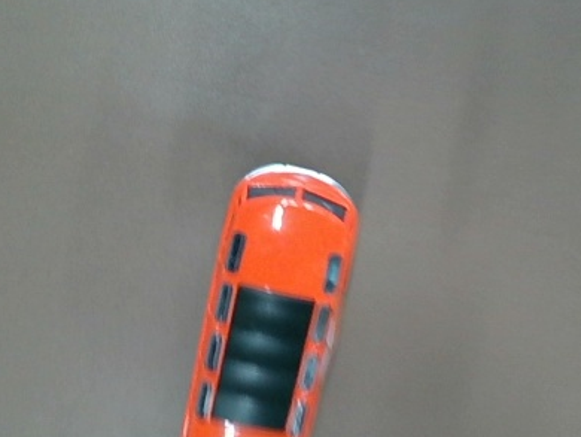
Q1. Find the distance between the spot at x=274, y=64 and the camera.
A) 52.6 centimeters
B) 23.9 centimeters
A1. B)

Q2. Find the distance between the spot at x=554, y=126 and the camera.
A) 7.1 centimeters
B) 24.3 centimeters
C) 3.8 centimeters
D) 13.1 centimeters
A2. B)

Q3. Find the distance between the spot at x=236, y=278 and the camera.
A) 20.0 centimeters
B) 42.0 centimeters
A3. A)

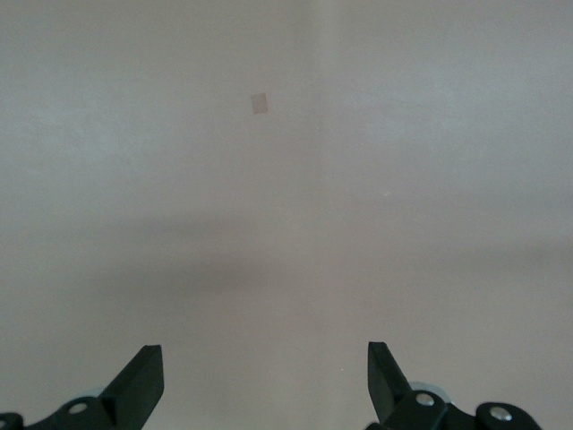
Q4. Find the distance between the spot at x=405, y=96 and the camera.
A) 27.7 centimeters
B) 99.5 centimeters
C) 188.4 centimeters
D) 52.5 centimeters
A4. D)

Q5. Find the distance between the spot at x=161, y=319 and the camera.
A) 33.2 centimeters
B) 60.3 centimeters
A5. B)

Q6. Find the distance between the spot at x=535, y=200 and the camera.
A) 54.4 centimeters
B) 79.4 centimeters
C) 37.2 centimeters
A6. A)

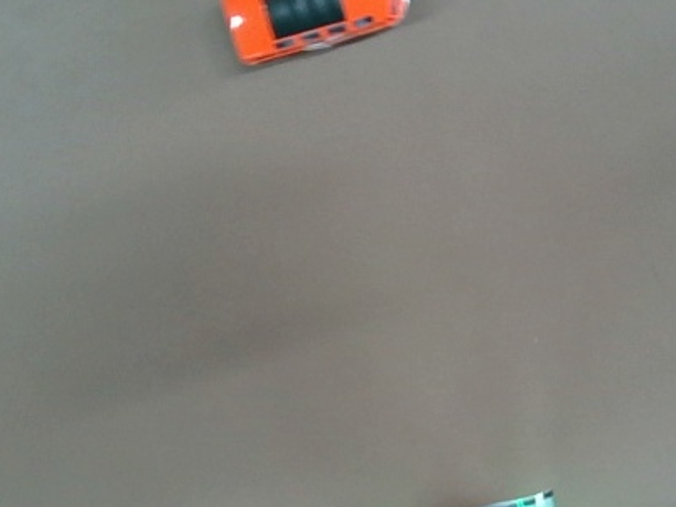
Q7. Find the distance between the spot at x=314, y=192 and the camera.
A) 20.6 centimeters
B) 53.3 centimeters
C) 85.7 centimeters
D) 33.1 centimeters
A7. B)

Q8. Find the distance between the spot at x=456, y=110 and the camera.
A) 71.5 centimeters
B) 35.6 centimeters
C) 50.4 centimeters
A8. C)

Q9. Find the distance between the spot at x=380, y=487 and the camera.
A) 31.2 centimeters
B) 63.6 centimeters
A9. B)

